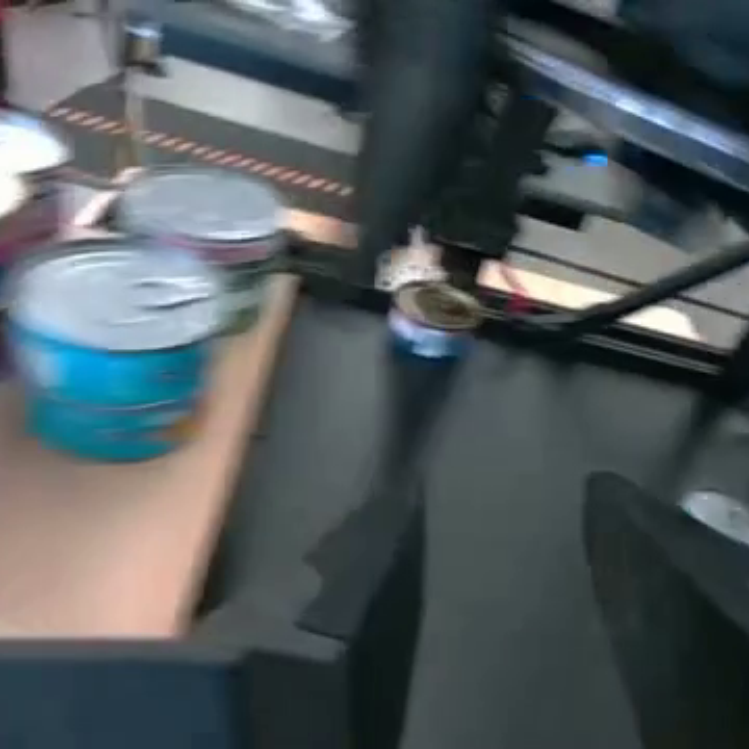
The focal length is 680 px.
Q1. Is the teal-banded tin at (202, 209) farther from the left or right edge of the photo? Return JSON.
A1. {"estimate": "right"}

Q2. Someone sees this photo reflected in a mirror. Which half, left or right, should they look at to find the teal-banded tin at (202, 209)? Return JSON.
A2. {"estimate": "right"}

